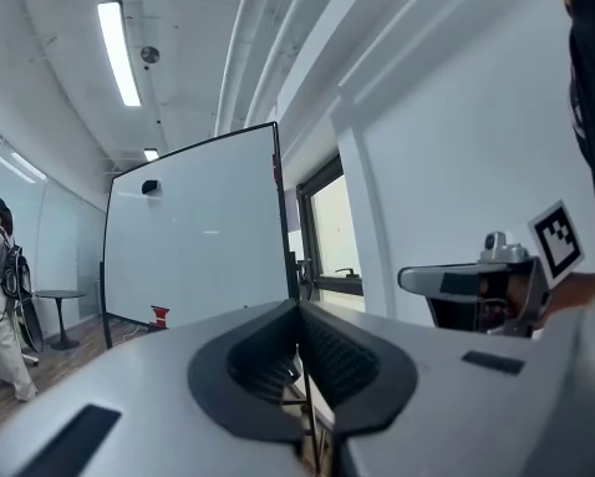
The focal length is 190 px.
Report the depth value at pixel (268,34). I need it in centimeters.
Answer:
80.7cm
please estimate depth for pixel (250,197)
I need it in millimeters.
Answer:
731mm
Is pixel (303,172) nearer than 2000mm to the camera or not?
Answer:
yep
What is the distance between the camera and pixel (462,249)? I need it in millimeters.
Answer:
431mm
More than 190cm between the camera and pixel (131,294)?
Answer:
nope
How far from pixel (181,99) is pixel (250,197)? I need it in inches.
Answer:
98.3in
